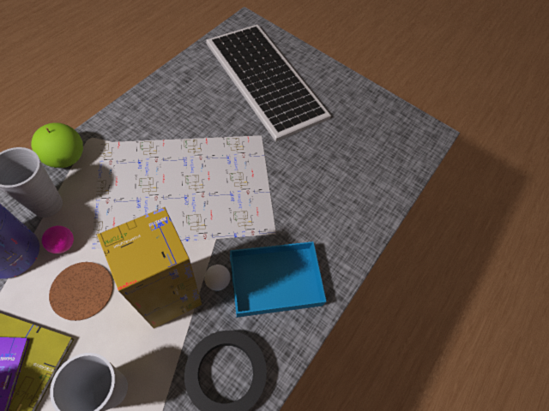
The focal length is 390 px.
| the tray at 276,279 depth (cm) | 61.5 |
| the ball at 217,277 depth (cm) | 57.1 |
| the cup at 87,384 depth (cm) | 50.1 |
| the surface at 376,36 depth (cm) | 223.7 |
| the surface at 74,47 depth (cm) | 195.7 |
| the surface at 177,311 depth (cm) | 55.1 |
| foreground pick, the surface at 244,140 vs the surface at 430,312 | surface at 244,140 |
